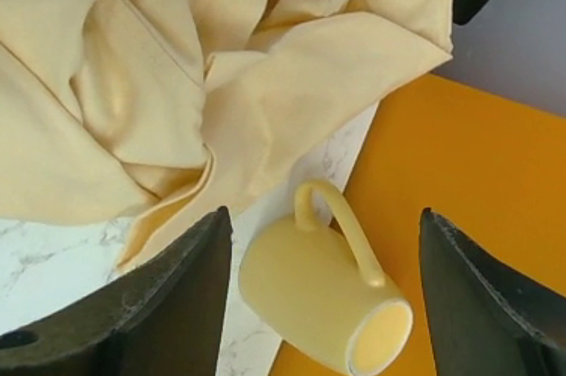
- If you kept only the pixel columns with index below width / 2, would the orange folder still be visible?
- no
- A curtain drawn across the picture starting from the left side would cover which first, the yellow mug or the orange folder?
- the yellow mug
